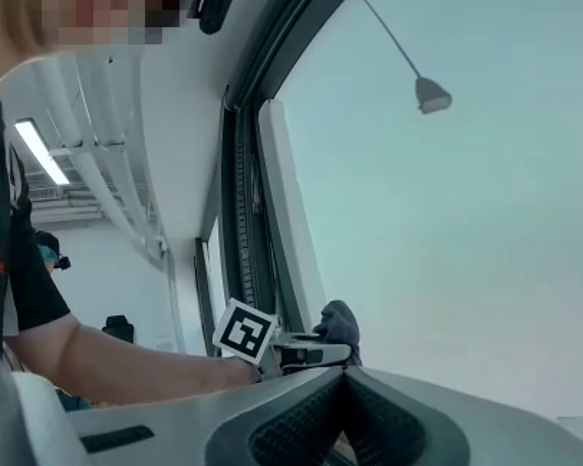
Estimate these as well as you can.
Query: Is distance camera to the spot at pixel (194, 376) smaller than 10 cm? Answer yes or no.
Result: No.
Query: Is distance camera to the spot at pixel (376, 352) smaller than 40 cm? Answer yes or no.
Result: Yes.
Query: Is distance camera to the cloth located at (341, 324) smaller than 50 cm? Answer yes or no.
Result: Yes.
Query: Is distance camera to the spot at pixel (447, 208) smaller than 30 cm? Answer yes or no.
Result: Yes.
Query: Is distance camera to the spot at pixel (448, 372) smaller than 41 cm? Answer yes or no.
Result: Yes.
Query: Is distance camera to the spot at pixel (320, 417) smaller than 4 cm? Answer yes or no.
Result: No.
